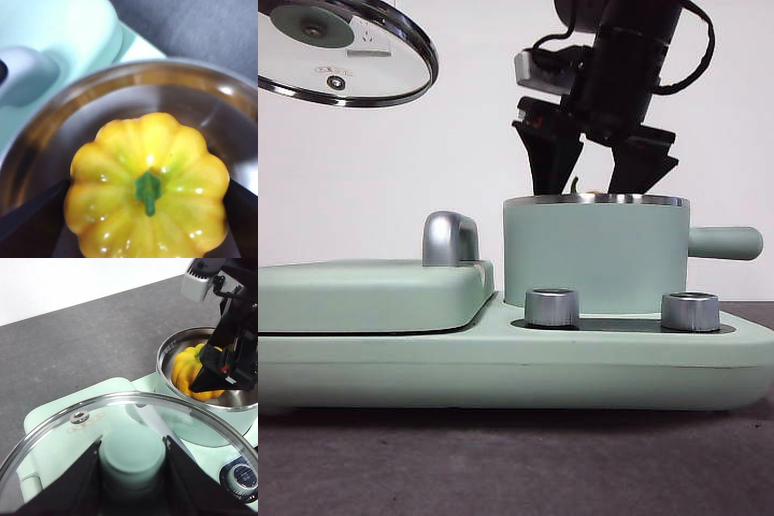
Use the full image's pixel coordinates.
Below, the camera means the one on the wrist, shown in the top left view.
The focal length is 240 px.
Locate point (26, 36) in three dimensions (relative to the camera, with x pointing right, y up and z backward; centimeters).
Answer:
(-6.9, 6.2, -16.9)

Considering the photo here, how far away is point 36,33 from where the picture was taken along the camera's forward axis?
16.8 centimetres

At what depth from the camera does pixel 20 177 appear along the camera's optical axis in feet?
0.396

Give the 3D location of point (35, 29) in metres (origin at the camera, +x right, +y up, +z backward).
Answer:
(-0.063, 0.067, -0.169)

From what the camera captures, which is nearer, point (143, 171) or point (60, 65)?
point (143, 171)

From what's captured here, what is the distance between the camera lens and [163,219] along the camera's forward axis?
0.287 feet

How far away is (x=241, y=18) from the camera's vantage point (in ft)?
0.821

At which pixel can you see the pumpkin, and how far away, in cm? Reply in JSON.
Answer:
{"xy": [149, 185], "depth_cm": 8.7}

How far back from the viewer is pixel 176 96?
0.403ft

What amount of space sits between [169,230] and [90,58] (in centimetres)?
12.5

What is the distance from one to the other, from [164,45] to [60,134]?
0.172m

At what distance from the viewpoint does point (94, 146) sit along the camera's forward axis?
0.103 metres

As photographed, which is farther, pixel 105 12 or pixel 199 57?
pixel 199 57

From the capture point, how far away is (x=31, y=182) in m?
0.127

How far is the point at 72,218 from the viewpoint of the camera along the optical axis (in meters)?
0.092

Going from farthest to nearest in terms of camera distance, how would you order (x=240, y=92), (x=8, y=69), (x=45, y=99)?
(x=45, y=99) → (x=8, y=69) → (x=240, y=92)

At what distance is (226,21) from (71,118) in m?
0.212

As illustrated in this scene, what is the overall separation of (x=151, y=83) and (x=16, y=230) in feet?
0.268
